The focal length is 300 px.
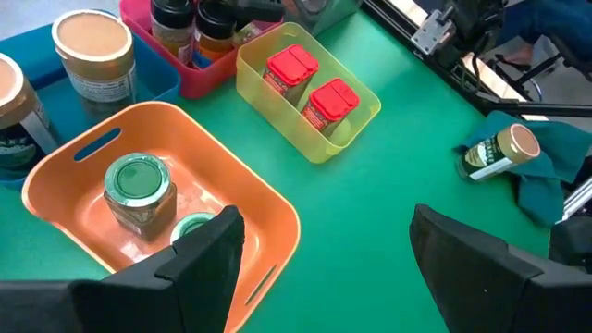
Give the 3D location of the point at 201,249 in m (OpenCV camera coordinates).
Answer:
(-0.023, 0.019, 0.071)

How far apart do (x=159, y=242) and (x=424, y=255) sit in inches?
11.30

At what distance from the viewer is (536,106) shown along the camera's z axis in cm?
57.7

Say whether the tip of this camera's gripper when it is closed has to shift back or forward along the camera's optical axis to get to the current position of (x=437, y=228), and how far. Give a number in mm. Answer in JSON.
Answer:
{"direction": "back", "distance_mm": 23}

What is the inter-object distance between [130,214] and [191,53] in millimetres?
243

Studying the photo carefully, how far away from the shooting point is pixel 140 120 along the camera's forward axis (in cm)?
29.5

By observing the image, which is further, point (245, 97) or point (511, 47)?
point (511, 47)

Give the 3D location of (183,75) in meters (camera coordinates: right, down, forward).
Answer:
(-0.136, -0.111, 0.353)

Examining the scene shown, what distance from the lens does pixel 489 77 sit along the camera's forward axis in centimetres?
70.5

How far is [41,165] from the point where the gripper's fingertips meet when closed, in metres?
0.244

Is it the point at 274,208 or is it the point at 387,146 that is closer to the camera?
the point at 274,208

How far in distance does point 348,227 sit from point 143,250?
0.808 feet

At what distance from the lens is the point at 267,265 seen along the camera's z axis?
305 mm

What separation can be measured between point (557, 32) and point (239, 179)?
2.290m

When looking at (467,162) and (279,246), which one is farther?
(467,162)

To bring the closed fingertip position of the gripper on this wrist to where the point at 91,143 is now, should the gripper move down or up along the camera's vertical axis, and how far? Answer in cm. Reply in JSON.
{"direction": "up", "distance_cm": 4.2}

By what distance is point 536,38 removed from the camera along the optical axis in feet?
6.391

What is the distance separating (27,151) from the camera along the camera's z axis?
0.258 meters

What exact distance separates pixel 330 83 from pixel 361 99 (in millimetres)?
79

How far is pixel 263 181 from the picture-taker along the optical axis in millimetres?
294

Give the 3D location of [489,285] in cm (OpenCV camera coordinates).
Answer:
(4.3, 2.6, 6.7)

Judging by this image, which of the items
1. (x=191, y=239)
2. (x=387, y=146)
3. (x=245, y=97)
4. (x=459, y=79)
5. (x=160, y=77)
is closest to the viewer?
(x=191, y=239)

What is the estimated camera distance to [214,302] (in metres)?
0.077

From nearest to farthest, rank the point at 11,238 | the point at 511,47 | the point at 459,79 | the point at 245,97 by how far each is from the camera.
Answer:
the point at 11,238 < the point at 245,97 < the point at 459,79 < the point at 511,47

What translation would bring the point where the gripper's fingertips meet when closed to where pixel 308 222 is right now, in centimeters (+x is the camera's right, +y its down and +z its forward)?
(0.2, 4.9, 27.6)

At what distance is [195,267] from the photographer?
0.066 metres

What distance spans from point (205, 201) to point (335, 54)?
363 millimetres
